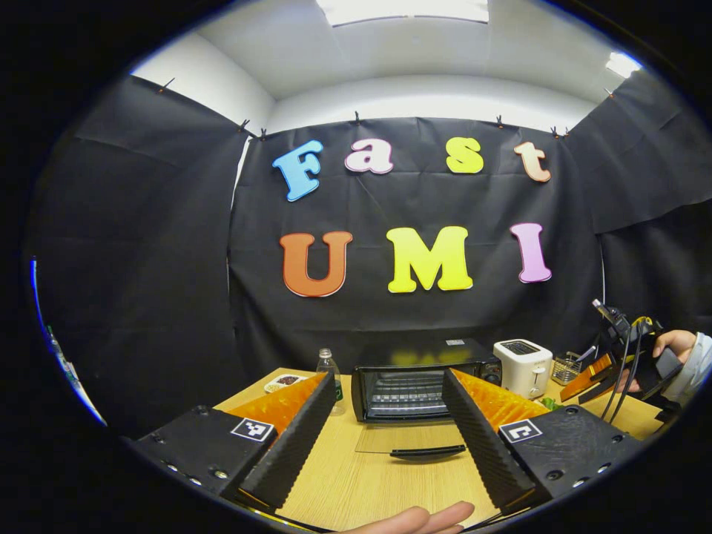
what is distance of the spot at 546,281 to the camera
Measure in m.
0.744
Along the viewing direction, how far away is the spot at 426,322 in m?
0.844
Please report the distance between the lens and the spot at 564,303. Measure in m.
0.685
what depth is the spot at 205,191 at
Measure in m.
0.809
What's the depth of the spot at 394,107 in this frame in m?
1.079
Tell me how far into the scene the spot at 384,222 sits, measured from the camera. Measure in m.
0.945
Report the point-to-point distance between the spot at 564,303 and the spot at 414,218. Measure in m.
0.769
